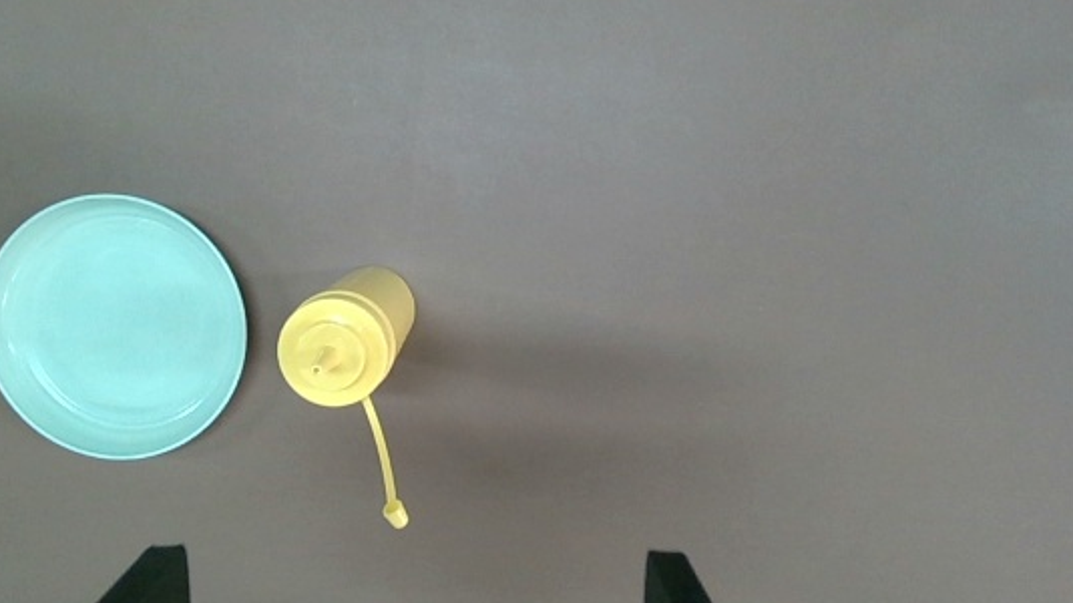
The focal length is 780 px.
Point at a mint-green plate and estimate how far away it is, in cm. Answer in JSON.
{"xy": [111, 312], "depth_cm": 58.6}
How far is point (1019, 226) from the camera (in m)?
0.58
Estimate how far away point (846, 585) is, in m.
0.61
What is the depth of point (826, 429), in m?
0.60
